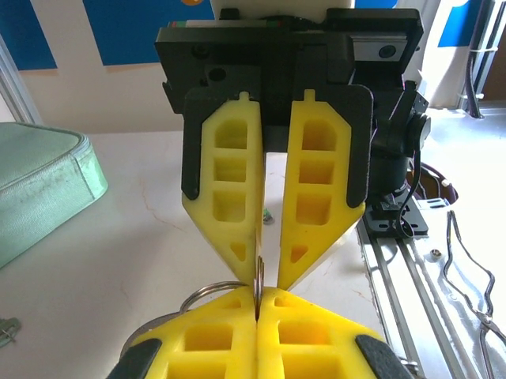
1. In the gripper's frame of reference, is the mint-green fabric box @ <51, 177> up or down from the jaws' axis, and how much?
8.8 cm down
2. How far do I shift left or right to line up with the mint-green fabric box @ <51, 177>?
26.6 cm left
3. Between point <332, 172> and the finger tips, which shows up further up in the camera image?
point <332, 172>
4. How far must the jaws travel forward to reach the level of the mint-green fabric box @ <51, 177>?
29.7 cm
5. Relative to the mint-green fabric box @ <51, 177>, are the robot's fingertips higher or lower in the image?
lower
